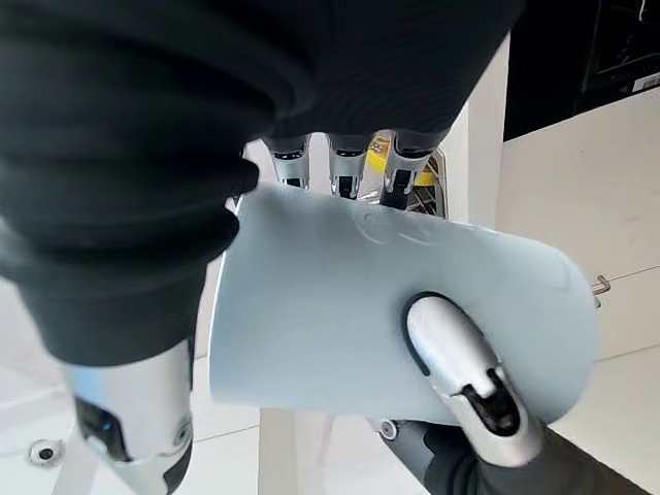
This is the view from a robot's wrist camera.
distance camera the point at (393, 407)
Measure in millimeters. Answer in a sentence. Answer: The camera sees the point at (393, 407) at a depth of 99 mm.
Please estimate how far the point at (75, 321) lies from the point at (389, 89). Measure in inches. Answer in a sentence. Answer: The real-world distance between the point at (75, 321) and the point at (389, 89) is approximately 2.9 in.
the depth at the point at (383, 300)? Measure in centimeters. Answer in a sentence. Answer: Relative to the camera, the point at (383, 300) sits at a depth of 9.2 cm.
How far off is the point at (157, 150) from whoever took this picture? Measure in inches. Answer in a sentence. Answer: The estimated depth of the point at (157, 150) from the camera is 1.7 in.
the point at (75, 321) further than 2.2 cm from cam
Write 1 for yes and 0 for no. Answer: 1
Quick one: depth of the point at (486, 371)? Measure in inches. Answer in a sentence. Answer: Seen from the camera, the point at (486, 371) lies at a depth of 3.4 in.
